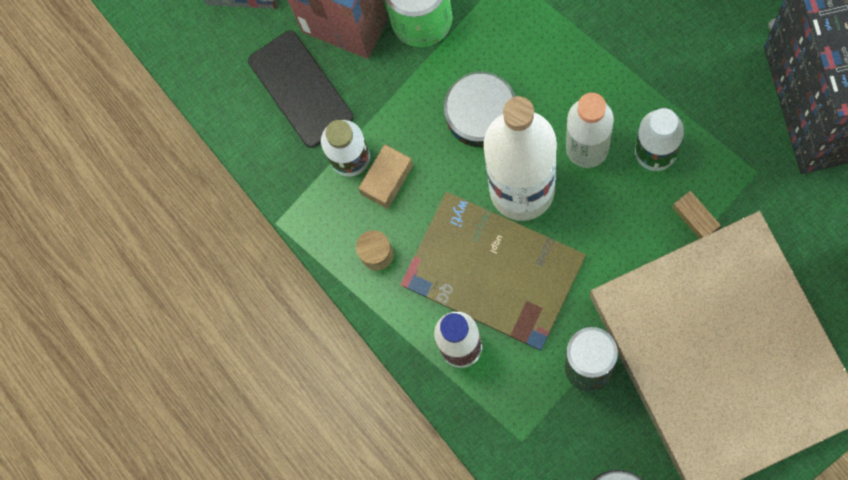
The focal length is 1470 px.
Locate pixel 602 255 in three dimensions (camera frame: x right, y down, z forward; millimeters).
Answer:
(206, 18, 1696)

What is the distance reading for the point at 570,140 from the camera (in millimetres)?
1652

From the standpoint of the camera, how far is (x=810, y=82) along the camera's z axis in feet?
5.113

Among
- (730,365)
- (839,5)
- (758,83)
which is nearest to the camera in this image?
(839,5)

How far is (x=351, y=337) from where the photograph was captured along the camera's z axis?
239.6 centimetres

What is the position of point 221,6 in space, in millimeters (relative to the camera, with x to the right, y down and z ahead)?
(-248, -286, 1800)

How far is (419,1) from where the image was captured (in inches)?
65.51

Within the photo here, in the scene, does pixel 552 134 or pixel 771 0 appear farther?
pixel 771 0

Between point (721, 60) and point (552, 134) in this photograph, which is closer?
point (552, 134)

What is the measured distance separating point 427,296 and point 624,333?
22.9cm

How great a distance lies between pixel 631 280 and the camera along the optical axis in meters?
1.649

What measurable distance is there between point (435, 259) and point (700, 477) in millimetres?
385

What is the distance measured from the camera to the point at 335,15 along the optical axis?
165.8 cm

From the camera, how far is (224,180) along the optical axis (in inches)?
97.27

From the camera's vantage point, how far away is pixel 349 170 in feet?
5.625

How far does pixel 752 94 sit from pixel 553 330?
36.5cm

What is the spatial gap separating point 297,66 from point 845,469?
111.7cm

